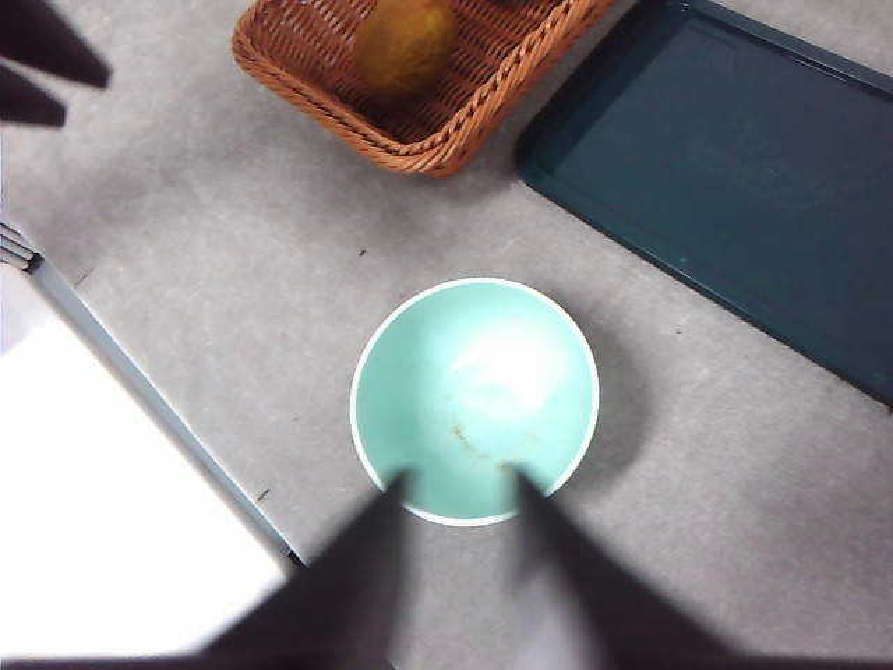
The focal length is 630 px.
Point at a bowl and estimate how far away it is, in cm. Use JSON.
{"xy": [475, 399], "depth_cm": 35.1}
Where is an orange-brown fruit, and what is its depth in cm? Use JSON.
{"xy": [401, 43], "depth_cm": 37.9}
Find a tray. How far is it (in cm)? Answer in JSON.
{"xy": [740, 180], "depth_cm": 35.5}
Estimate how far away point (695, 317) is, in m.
0.34
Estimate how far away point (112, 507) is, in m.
0.38
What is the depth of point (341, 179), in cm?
42.9
